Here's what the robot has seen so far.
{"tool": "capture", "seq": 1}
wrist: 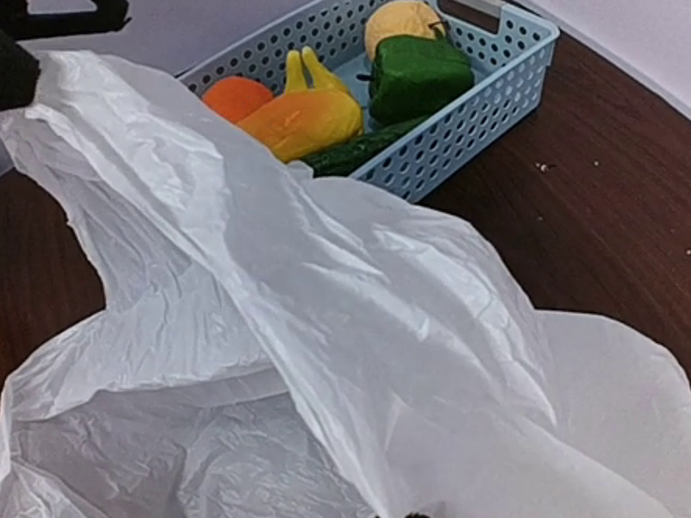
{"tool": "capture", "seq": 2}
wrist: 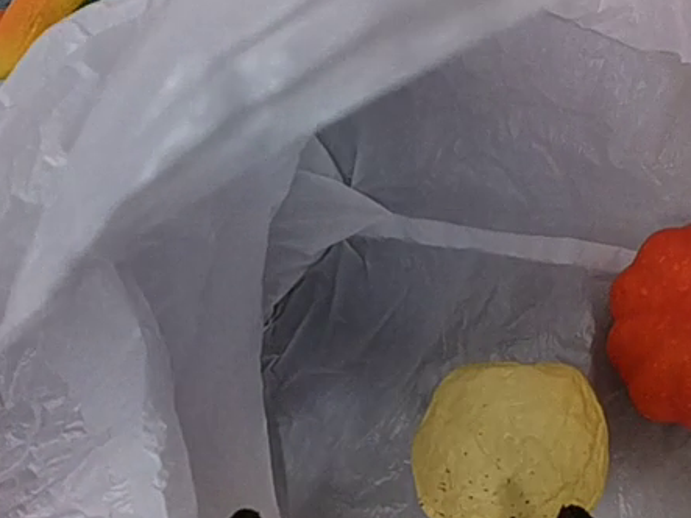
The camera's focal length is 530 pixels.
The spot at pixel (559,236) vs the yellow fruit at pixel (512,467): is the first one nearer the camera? no
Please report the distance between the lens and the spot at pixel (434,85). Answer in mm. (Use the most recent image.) 265 millimeters
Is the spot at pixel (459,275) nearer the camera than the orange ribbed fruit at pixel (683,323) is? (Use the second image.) no
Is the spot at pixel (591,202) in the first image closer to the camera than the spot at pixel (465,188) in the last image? no
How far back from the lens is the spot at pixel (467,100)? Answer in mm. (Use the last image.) 257 millimeters
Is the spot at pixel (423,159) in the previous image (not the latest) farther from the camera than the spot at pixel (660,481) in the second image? yes
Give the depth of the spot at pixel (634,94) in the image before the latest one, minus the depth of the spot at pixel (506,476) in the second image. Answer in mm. 306 millimeters
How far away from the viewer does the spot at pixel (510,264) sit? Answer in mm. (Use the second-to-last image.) 364 millimeters
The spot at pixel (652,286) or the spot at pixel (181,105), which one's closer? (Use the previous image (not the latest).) the spot at pixel (181,105)
